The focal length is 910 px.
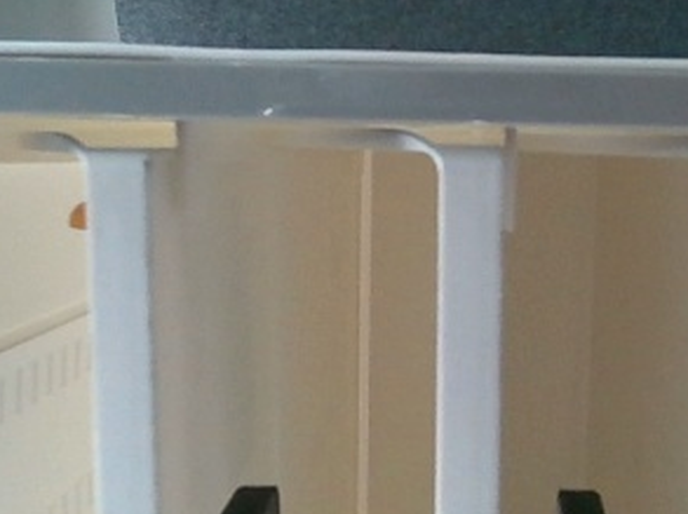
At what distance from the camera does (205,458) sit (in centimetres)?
20.9

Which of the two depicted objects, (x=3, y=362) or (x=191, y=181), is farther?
(x=3, y=362)

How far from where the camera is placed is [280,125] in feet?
0.557

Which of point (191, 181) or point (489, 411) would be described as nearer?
point (489, 411)

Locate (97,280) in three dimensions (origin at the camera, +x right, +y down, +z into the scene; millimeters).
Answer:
(-45, 4, 178)

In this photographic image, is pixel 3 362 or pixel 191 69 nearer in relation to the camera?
pixel 191 69

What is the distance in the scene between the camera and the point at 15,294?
26.4cm

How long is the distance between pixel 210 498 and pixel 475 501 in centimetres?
6.9

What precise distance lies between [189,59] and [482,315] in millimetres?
70

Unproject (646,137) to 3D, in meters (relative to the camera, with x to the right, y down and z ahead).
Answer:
(0.055, -0.022, 0.161)

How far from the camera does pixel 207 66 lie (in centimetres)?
16.4

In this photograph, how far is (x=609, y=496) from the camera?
1.045 ft

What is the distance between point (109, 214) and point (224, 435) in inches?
2.74

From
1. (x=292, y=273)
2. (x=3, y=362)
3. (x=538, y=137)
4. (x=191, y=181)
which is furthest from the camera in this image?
(x=292, y=273)

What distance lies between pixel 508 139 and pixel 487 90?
0.011 m

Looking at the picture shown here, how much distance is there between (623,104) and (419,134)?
3.7 centimetres

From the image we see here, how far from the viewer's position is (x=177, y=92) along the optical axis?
166 millimetres

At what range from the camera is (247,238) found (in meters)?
0.237

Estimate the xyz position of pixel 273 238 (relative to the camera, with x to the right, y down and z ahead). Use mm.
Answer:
(-19, -5, 263)

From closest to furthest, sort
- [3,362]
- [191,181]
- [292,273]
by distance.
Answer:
[191,181] → [3,362] → [292,273]

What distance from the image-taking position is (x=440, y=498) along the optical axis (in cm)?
17.3

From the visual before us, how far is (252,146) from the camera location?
23.2 centimetres

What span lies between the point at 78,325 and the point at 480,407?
17.3cm
